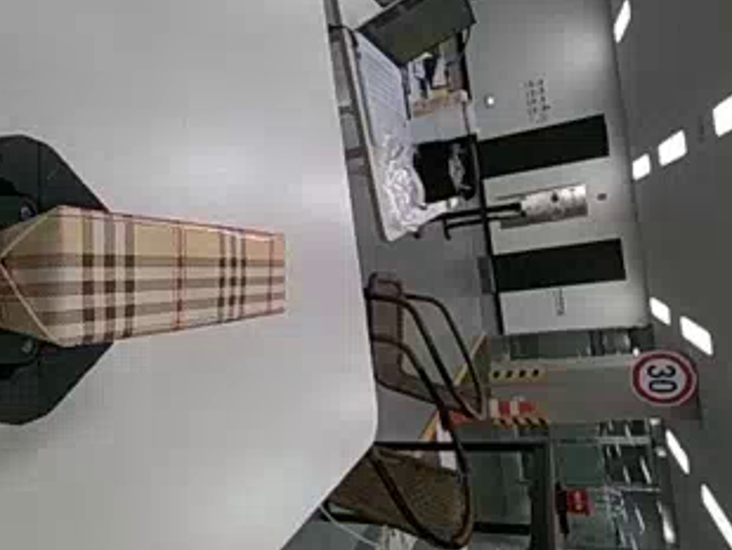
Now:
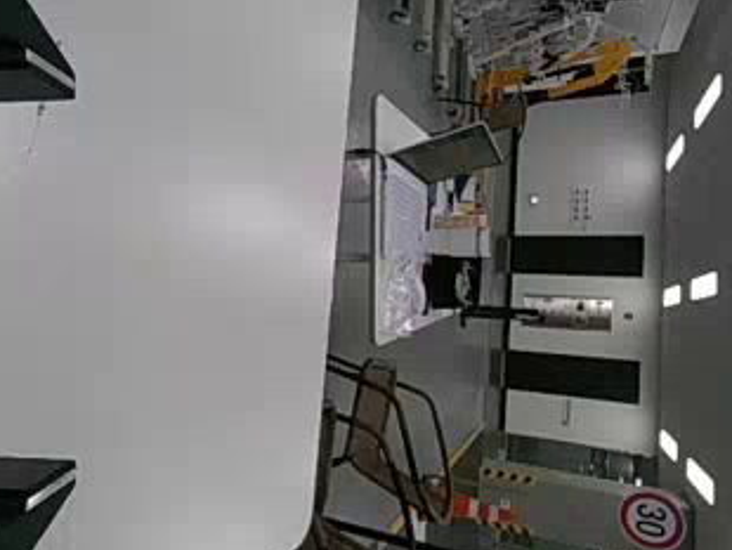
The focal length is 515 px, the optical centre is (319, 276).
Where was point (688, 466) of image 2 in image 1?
[682, 325]
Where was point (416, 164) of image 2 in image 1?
[385, 37]
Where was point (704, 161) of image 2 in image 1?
[654, 22]
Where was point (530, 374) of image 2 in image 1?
[518, 273]
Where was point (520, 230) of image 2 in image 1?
[482, 135]
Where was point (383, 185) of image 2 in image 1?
[358, 64]
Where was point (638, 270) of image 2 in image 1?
[604, 150]
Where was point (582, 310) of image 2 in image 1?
[556, 201]
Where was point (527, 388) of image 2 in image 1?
[518, 288]
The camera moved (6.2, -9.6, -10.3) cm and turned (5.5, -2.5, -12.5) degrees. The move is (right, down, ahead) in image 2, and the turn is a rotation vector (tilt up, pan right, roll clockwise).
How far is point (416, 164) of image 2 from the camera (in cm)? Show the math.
In image 1: (385, 37)
Lens distortion: small
With the camera's turn undone = (385, 37) rotated by (-5.5, 2.5, 12.5) degrees = (449, 114)
Disparity in y = 114 - 164 = -50 px
Pixels from centre = 114 - 276 = -162 px
Depth = (focal length × move down - pixels from centre × move ahead) / disparity = (515 × (-9.6) - (-162) × (-10.3)) / (-50) = (-4944 - 1668.6) / (-50) = -6612.6 / (-50) = 132.3 cm
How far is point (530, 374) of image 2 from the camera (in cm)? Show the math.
In image 1: (518, 273)
Lens distortion: small
With the camera's turn undone = (518, 273) rotated by (-5.5, 2.5, 12.5) degrees = (536, 369)
Disparity in x = 536 - 530 = 6 px, too small to triangulate
Depth ≈ 973.3 cm
